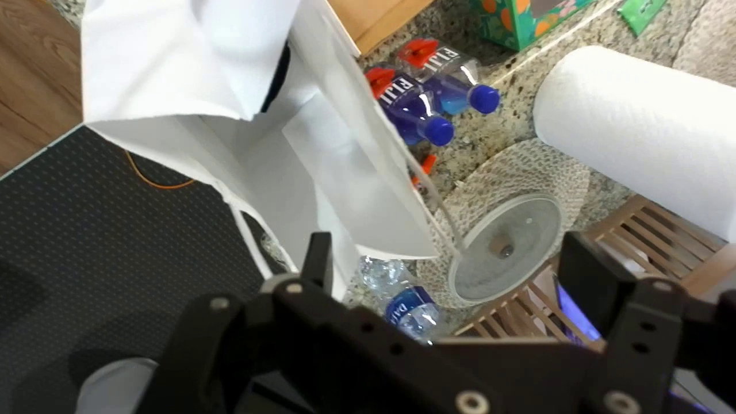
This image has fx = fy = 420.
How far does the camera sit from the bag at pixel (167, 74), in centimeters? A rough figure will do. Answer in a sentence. I'd estimate 22cm.
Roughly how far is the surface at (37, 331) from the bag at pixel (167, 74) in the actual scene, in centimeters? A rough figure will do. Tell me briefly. Close to 174cm.
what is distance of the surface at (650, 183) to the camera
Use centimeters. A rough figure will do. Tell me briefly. Somewhere near 50cm.
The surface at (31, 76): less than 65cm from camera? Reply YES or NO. NO.
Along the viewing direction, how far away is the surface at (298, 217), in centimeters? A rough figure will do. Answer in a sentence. That's 39cm.
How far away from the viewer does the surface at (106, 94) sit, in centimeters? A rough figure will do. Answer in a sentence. I'd estimate 19cm.
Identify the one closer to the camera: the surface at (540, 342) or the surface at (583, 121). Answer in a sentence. The surface at (540, 342) is nearer the lens.
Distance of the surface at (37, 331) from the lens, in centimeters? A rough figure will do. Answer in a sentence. That's 149cm.
